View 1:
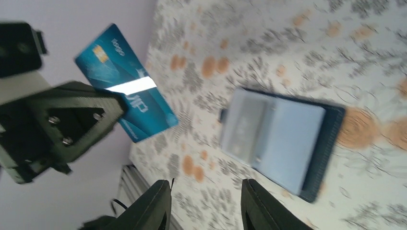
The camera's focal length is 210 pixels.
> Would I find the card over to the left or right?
Left.
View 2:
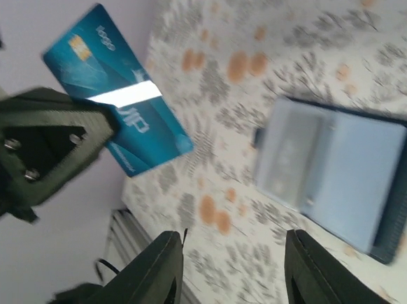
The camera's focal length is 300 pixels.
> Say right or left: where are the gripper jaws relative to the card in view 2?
Right.
